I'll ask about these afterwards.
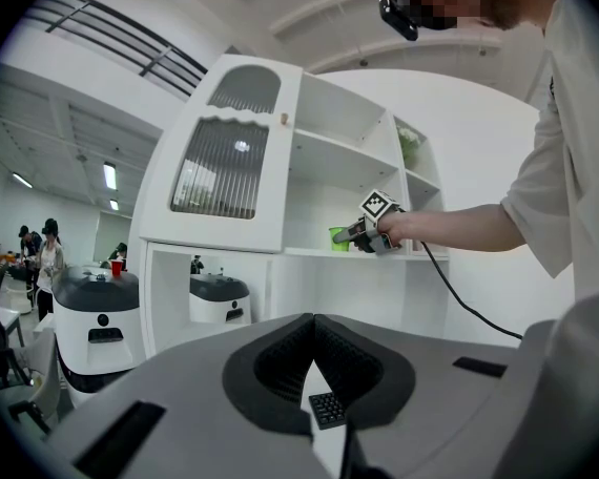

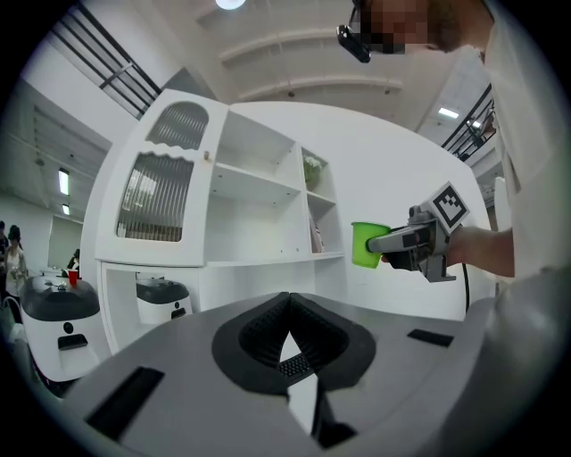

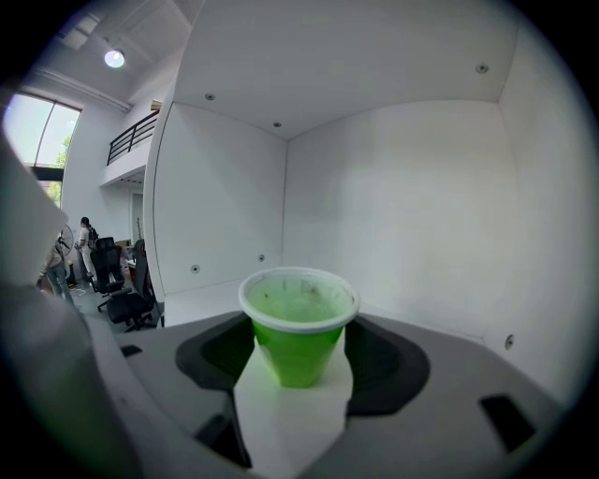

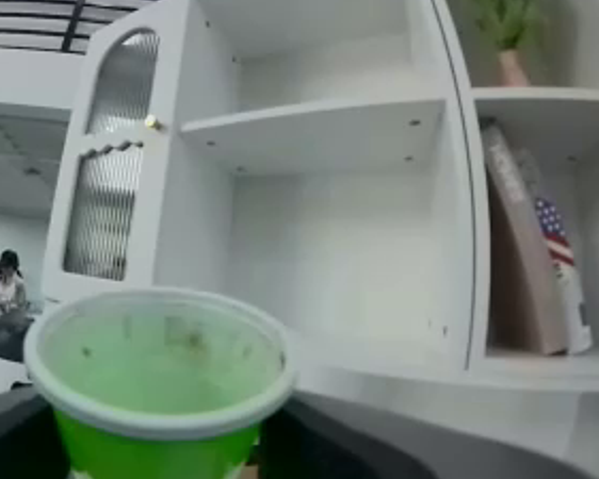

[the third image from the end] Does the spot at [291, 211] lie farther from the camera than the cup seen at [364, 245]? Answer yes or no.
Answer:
Yes
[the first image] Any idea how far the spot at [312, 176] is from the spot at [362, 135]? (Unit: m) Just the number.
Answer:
0.403
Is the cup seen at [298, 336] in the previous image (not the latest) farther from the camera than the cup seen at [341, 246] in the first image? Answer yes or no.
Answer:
No
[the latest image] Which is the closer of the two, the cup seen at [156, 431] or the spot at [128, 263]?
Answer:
cup seen at [156, 431]
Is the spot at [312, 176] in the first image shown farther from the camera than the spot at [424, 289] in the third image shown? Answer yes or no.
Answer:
Yes
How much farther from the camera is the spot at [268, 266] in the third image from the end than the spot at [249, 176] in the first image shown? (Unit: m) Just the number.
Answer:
0.730
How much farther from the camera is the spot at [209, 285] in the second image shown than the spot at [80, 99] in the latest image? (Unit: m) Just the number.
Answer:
0.567
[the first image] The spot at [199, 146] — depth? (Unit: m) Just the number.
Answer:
0.309
